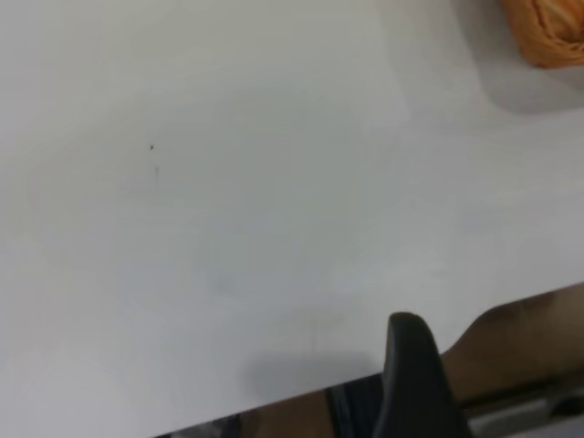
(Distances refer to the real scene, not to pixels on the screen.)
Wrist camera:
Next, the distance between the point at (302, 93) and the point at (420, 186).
The distance separating the point at (302, 93) and the point at (420, 186) is roughly 5 inches.
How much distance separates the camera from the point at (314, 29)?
The point at (314, 29) has a depth from the camera of 19 inches.
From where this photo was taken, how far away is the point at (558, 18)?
The point at (558, 18) is at a depth of 16 inches.
